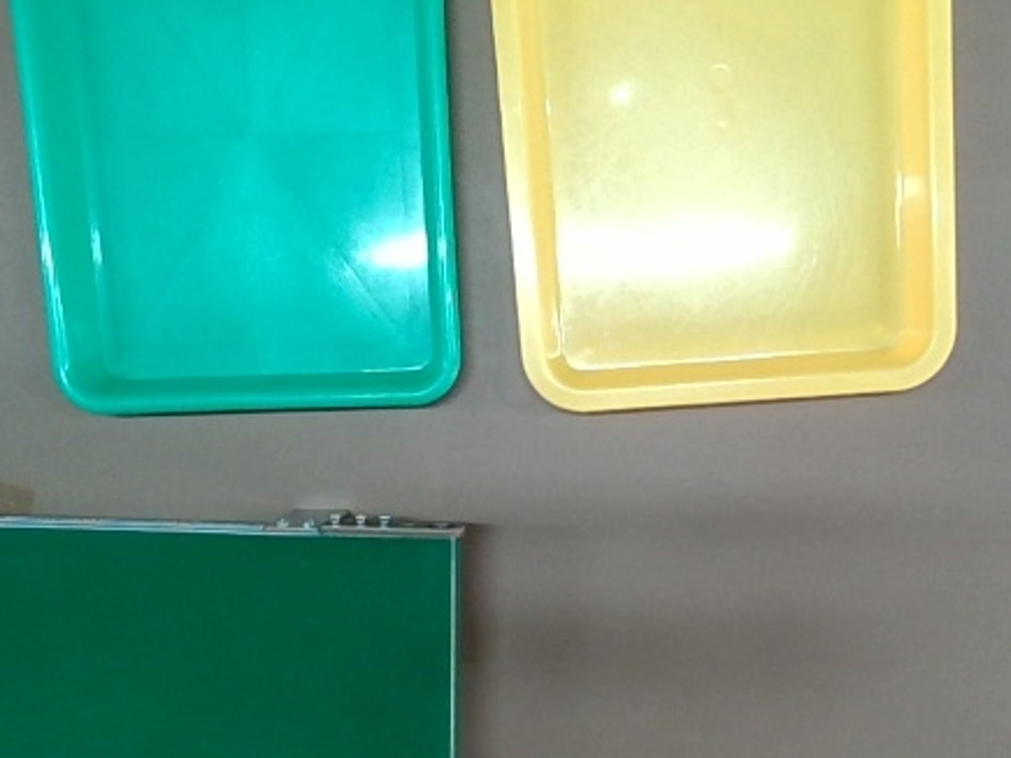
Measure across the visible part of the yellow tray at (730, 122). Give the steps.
Physical span ≈ 26.4 cm
Opposite edges: (506, 167), (950, 161)
Span in pixels = √((950 - 506)² + (167 - 161)²) = 444 px
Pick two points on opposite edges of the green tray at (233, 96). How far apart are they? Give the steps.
Physical span ≈ 25.3 cm
Opposite edges: (30, 173), (448, 153)
Span in pixels = √((448 - 30)² + (173 - 153)²) = 418 px
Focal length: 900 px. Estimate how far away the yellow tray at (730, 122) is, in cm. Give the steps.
Depth = focal length · physical span / span in pixels = 900 · 26.4 / 444 = 53.5 cm
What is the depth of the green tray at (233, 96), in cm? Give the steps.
Depth = focal length · physical span / span in pixels = 900 · 25.3 / 418 = 54.5 cm
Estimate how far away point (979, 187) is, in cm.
55.6
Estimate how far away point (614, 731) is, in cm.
60.7
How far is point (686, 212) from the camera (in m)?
0.560
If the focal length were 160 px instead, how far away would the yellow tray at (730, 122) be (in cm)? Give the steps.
Depth = focal length · physical span / span in pixels = 160 · 26.4 / 444 = 9.5 cm
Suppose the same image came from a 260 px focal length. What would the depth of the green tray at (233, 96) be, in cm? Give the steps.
Depth = focal length · physical span / span in pixels = 260 · 25.3 / 418 = 15.7 cm
